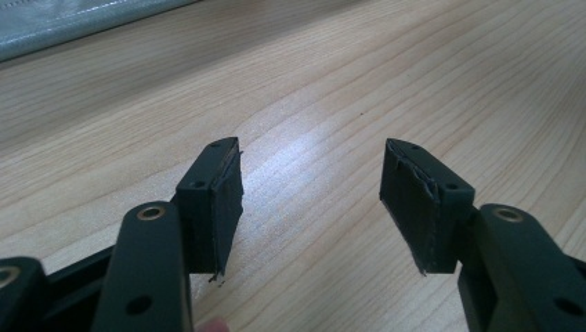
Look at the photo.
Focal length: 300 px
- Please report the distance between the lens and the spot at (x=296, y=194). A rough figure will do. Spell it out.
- five inches
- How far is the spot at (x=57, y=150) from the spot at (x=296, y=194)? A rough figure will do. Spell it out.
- four inches
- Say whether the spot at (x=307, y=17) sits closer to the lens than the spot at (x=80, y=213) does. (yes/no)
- no
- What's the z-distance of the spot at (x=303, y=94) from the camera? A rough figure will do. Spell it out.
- six inches
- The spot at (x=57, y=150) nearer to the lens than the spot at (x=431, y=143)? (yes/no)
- yes
